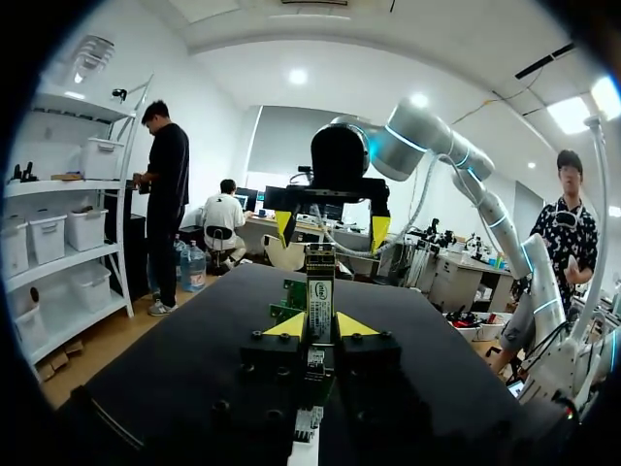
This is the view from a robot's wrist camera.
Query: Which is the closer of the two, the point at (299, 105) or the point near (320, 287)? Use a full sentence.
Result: When the point at (299, 105) and the point near (320, 287) are compared by distance to the camera, the closer is the point near (320, 287).
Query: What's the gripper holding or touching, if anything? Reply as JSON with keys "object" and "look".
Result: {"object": "small circuit board", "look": "narrow, dark, with a white printed label"}
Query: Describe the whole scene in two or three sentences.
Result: A wide fisheye view shows a bright white lab or workshop with a black work surface in front, where yellow-tipped gripper jaws sit around a small circuit board with a white label. A white robot arm with glowing blue rings reaches in from the right, where a person in a patterned shirt stands. On the left, someone in black stands by white shelves of bins, and another person in white sits at a desk with monitors.
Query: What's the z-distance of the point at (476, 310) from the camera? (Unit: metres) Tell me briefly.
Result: The depth of the point at (476, 310) is 1.73 metres.
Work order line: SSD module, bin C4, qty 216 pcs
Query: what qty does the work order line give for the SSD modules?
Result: The work order line gives 216 pcs.
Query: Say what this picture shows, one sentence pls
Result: A fisheye view of a lab where a robot arm and yellow-tipped grippers are positioned around a small labelled circuit board above a black table, with three people in the room.
